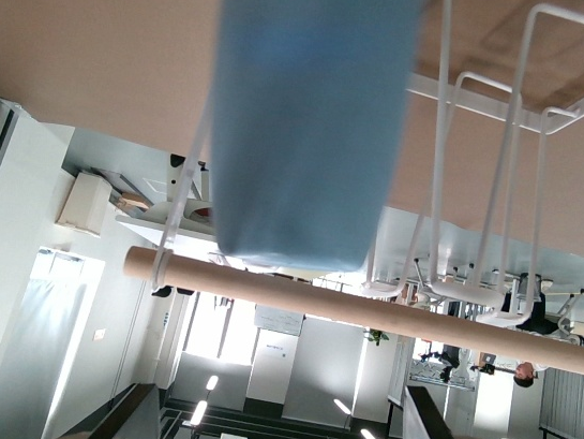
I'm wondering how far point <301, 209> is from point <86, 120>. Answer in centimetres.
Roughly 48.5 centimetres in a straight line.

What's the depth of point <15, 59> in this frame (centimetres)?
40.4 centimetres, roughly.

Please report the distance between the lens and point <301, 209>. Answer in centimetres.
The camera is 13.5 centimetres from point <301, 209>.

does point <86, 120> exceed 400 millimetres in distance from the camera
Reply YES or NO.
YES

